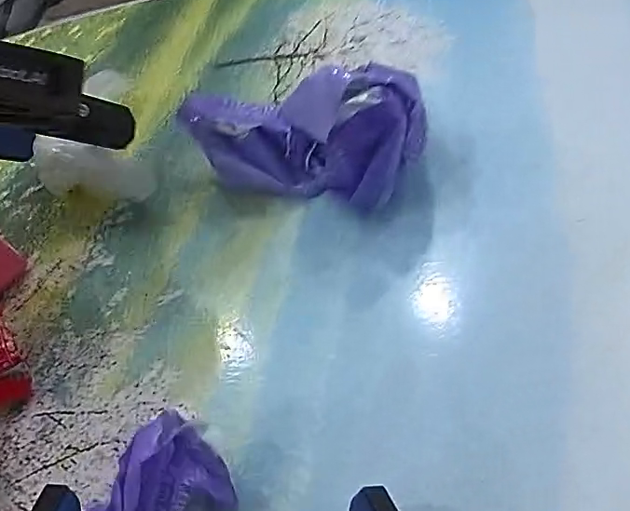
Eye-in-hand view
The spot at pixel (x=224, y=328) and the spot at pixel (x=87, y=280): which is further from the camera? the spot at pixel (x=87, y=280)
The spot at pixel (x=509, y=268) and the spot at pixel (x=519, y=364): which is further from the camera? the spot at pixel (x=509, y=268)
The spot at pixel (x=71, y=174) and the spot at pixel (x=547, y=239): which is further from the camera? the spot at pixel (x=71, y=174)
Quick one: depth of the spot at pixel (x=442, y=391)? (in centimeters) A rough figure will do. roughly 15 cm
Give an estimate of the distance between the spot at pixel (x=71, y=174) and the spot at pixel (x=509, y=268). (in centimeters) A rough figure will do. roughly 17 cm
